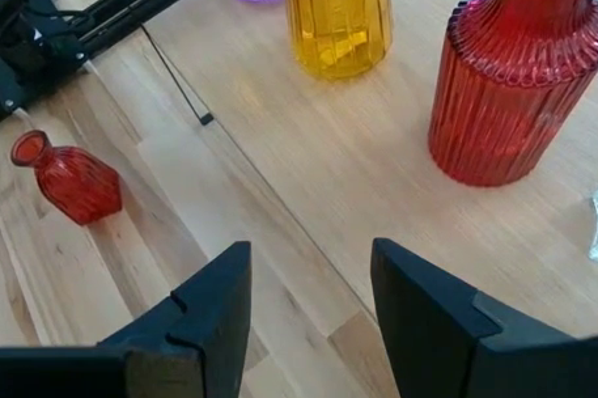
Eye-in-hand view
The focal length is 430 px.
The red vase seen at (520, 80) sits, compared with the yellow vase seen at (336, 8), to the right in the photo.
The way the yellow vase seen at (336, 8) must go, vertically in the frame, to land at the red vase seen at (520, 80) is down.
